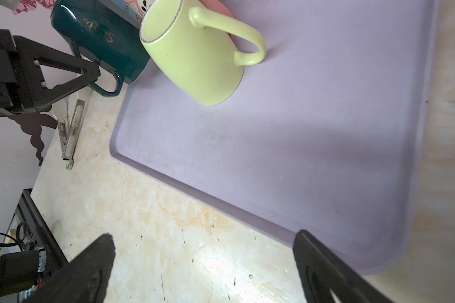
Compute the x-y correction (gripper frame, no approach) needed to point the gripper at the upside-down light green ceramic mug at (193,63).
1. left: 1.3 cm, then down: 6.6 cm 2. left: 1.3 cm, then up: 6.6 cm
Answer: 2
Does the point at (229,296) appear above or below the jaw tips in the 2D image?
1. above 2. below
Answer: 2
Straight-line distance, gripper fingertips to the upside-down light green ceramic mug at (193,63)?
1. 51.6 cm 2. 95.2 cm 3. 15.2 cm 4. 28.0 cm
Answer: 3
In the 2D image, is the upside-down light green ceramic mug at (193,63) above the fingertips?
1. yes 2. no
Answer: 1
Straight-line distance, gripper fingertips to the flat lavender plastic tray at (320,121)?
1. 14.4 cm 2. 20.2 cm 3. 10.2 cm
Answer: 1
